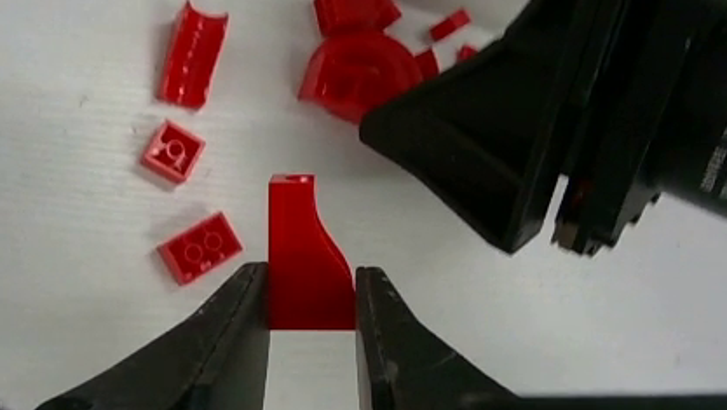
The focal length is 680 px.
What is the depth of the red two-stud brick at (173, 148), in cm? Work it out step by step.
Physical size: about 1.8 cm
Endpoints: (159, 175), (184, 129)
Size in the image = sqrt((184 - 159)^2 + (175 - 129)^2) = 52 px
Depth = focal length * physical size / size in the image = 680 * 1.8 / 52 = 23.5 cm
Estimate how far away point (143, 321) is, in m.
0.227
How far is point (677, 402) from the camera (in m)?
0.034
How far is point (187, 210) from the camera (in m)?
0.240
